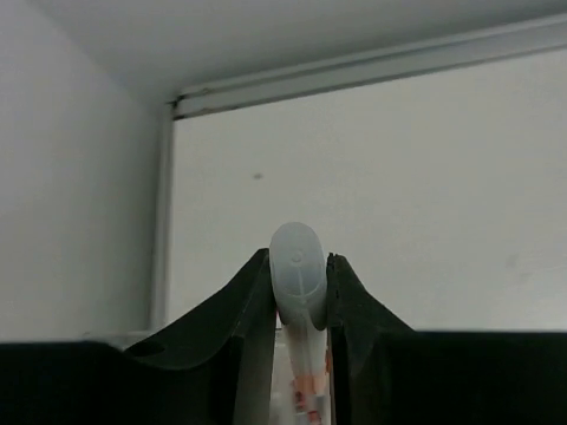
<question>Tell me how much more distant the surface at (406, 315) is than the surface at (549, 398). [centimetres]</question>
<answer>39.4</answer>
<question>What's the straight distance from the surface at (37, 249) over to the surface at (484, 267)? [centimetres]</question>
<answer>42.4</answer>
<question>Need the farther of the surface at (397, 291) and the surface at (376, 80) from the camera.</question>
<answer>surface at (376, 80)</answer>
<question>Estimate the distance from the camera to the surface at (484, 267). [centimetres]</question>
<answer>41.5</answer>
